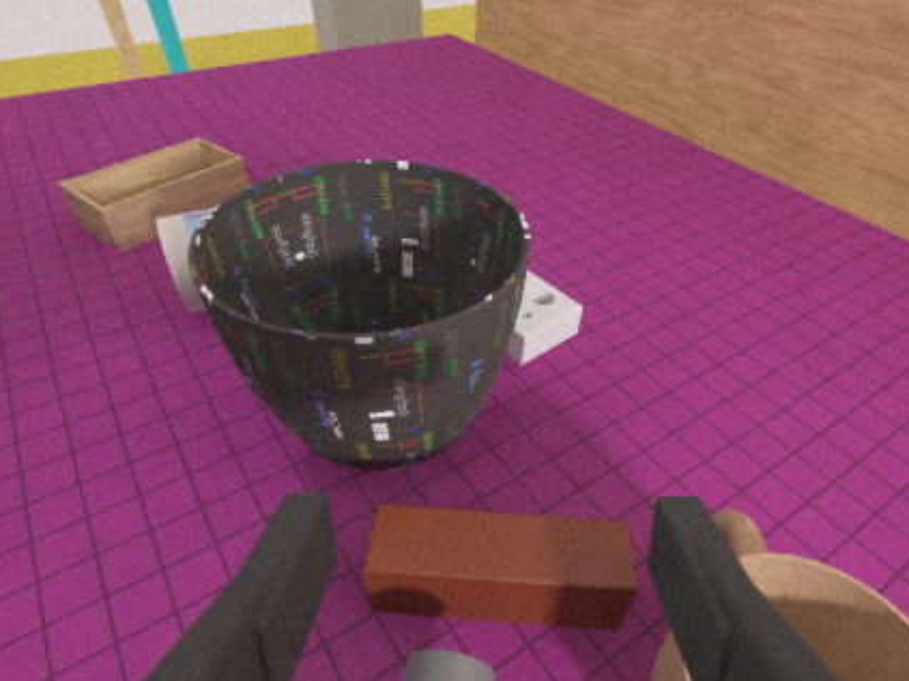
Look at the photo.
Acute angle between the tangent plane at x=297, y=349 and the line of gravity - 1°
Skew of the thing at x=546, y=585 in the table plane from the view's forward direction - 85°
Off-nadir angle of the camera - 50°
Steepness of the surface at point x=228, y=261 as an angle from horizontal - 86°
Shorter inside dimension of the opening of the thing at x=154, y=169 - 5 cm
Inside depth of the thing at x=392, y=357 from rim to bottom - 10 cm
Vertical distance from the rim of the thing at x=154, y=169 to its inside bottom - 3 cm
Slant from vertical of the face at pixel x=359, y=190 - 3°
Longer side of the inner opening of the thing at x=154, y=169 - 11 cm
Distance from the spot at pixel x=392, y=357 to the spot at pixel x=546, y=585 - 10 cm
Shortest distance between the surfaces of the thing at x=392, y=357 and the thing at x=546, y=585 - 3 cm
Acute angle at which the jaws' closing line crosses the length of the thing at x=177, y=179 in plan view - 53°
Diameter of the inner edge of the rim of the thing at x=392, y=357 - 14 cm
